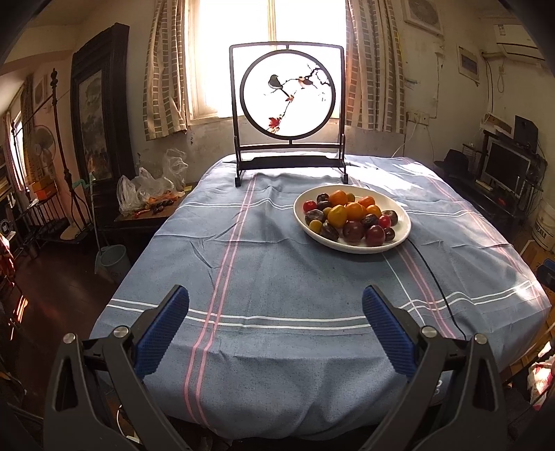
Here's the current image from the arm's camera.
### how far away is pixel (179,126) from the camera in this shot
About 106.1 centimetres

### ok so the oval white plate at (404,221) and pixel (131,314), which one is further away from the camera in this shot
The oval white plate at (404,221)

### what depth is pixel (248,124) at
About 123.8 centimetres

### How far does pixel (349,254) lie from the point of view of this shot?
About 36.0 centimetres

